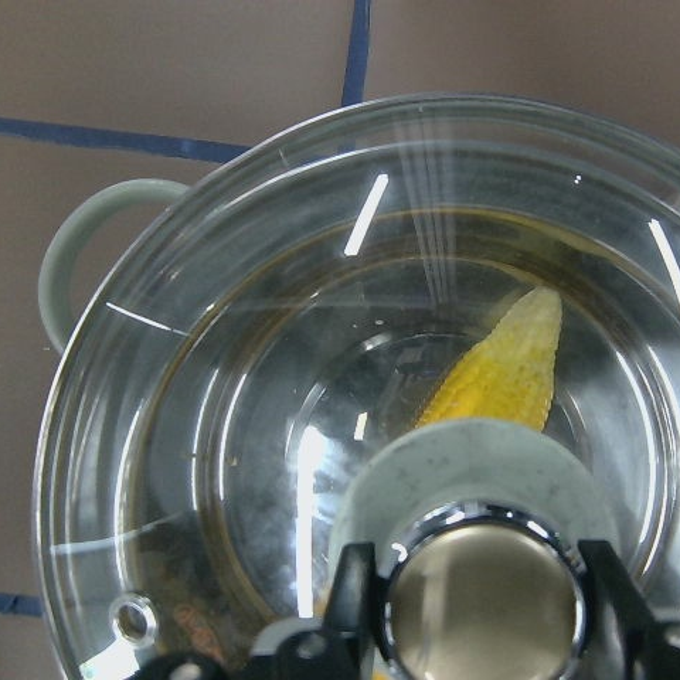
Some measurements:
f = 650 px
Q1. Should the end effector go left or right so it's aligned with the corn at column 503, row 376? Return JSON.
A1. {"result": "right"}

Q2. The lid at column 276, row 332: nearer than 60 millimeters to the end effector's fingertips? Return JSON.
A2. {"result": false}

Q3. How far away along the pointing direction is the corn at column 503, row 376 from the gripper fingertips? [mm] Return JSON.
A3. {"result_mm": 83}

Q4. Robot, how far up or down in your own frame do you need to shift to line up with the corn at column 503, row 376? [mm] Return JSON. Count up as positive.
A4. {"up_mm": 38}

